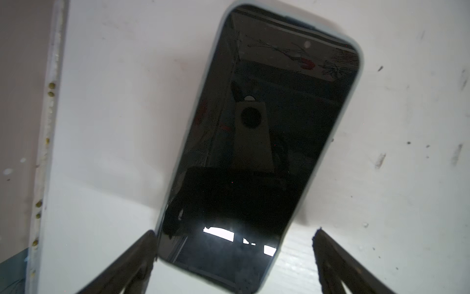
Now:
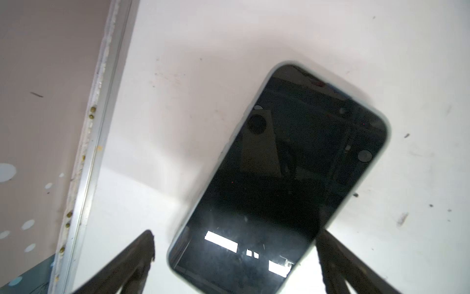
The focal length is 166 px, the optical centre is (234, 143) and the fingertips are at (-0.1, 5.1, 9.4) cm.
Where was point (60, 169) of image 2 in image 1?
[20, 153]
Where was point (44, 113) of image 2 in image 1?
out of view
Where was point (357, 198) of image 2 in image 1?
[334, 144]
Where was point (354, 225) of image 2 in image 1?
[332, 173]
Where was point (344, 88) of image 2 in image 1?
[306, 19]
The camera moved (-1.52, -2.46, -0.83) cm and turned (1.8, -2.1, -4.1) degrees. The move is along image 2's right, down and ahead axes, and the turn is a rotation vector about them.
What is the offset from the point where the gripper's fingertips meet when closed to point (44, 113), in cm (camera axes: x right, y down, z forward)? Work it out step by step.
Same point in image 1: out of view, so can't triangulate
Estimated depth ~ 13.9 cm
Right of the camera ~ -15.9 cm
Down from the camera ~ -2.3 cm
Offset = (right, down, depth) - fingertips = (-15.9, -2.3, 13.9) - (-0.1, 5.1, 9.4) = (-15.8, -7.4, 4.5) cm
Between the fingers? no
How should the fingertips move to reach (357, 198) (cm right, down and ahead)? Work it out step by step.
Same point in image 1: (334, 144)
Lens distortion: small
With the camera's turn undone = (334, 144) rotated by (-1.8, 2.1, 4.1) degrees = (342, 157)
Disparity in y = 157 - 198 = -41 px
Pixels from centre = 157 - 143 = 14 px
Depth = (focal length * move down - pixels from centre * move ahead) / disparity = (166 * (-2.46) - 14 * (-0.83)) / (-41) = (-408.36 - (-11.62)) / (-41) = -396.74 / (-41) = 9.7 cm
Right of the camera ~ 7.2 cm
Down from the camera ~ 3.0 cm
Offset = (right, down, depth) - fingertips = (7.2, 3.0, 9.7) - (-0.1, 5.1, 9.4) = (7.3, -2.1, 0.3) cm
Between the fingers? no
